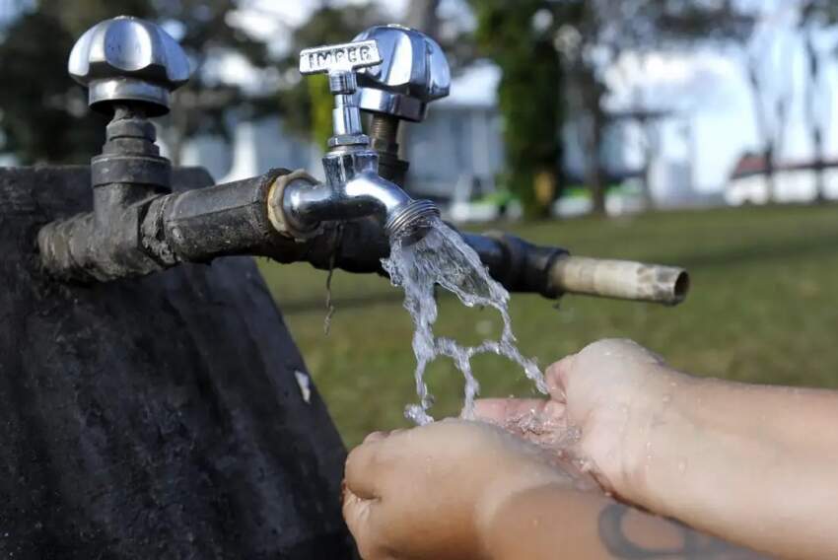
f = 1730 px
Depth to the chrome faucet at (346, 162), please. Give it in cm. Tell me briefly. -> Looking through the camera, the chrome faucet at (346, 162) is about 95.8 centimeters away.
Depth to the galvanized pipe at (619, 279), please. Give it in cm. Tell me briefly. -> Looking through the camera, the galvanized pipe at (619, 279) is about 118.8 centimeters away.
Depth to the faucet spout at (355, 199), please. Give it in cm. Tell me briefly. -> Looking through the camera, the faucet spout at (355, 199) is about 95.6 centimeters away.
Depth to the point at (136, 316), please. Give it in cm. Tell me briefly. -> Looking through the camera, the point at (136, 316) is about 113.5 centimeters away.
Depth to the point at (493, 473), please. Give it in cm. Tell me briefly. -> Looking through the camera, the point at (493, 473) is about 87.2 centimeters away.
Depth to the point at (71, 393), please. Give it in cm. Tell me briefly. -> Looking through the camera, the point at (71, 393) is about 107.5 centimeters away.
